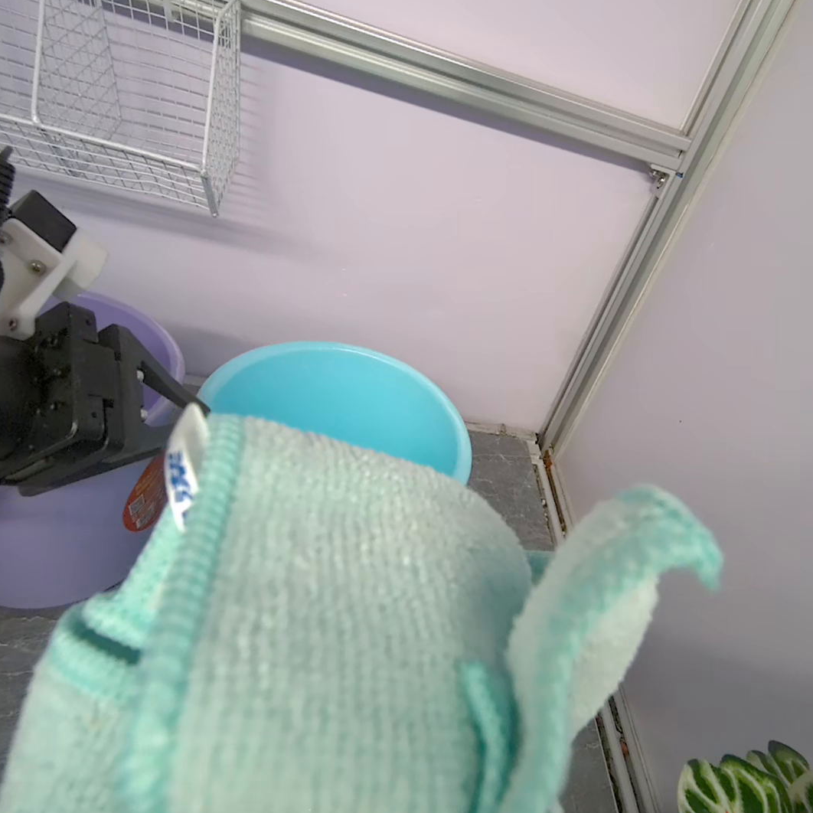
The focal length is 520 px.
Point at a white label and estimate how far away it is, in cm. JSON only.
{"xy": [194, 426], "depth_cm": 8.8}
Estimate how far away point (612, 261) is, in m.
0.669
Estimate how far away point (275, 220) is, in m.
0.583
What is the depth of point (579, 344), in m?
0.744
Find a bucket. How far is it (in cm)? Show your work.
Location: (347, 393)
Edge pixels: (227, 362), (466, 430)
Apparent size = sqrt((466 - 227)^2 + (430 - 362)^2) = 248 px
Real size ≈ 20.9 cm
Depth = focal length * real size / apparent size = 520 * 20.9 / 248 = 43.8 cm
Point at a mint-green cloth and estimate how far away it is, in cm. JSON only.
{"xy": [311, 607], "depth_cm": 7.0}
